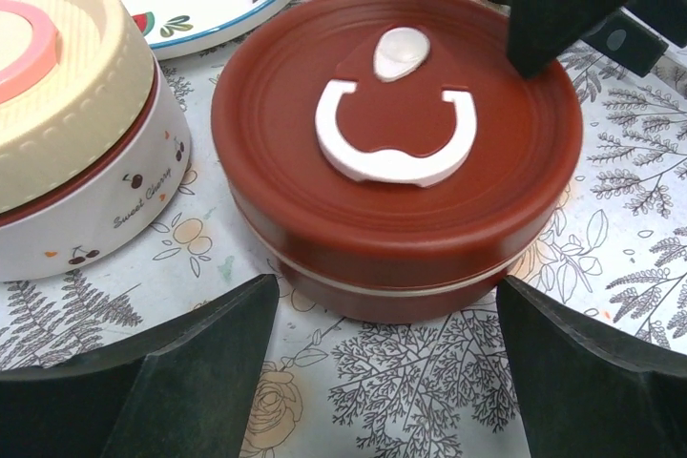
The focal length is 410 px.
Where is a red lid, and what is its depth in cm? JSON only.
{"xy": [385, 236], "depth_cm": 10.2}
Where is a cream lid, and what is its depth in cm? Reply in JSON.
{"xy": [59, 124], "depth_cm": 12.1}
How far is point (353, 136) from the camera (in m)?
0.117
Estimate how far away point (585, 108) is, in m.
0.213
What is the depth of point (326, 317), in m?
0.157
